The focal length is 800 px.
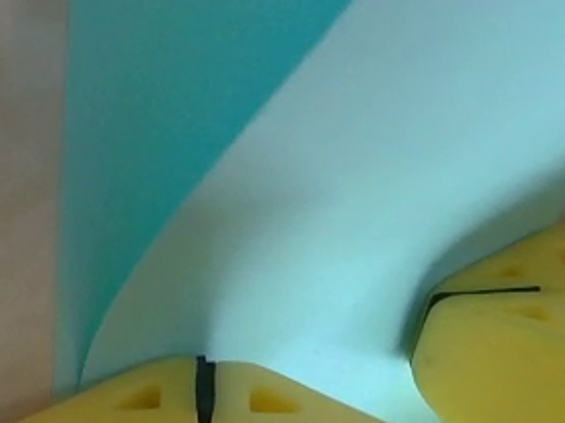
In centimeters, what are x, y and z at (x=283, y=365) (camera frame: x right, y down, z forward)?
(0.0, 2.0, 11.0)

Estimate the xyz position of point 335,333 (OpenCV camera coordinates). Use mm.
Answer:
(7, 17, 116)

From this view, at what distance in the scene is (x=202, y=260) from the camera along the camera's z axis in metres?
0.092

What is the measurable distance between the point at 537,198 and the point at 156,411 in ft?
0.295

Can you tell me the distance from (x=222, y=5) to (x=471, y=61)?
0.048 m

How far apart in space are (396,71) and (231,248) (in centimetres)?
3.2

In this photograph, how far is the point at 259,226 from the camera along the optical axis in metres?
0.096

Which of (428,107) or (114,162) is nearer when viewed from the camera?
(114,162)

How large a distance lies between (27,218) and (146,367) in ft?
0.080

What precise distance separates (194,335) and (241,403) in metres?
0.015

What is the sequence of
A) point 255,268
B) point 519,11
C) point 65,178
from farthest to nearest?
point 519,11, point 255,268, point 65,178

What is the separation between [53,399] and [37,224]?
2.1 cm

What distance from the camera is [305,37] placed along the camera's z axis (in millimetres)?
90

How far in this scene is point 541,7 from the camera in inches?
4.88

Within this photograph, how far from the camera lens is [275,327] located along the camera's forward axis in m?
0.106

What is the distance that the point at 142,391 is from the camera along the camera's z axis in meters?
0.084

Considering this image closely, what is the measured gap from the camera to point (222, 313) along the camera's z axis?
3.84 inches

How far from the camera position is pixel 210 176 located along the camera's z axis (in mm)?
88

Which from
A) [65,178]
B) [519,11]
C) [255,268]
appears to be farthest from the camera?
[519,11]

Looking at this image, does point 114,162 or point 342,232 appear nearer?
point 114,162

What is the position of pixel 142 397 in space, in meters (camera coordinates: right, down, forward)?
(-0.014, 0.019, 0.083)

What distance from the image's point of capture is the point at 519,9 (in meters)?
0.120
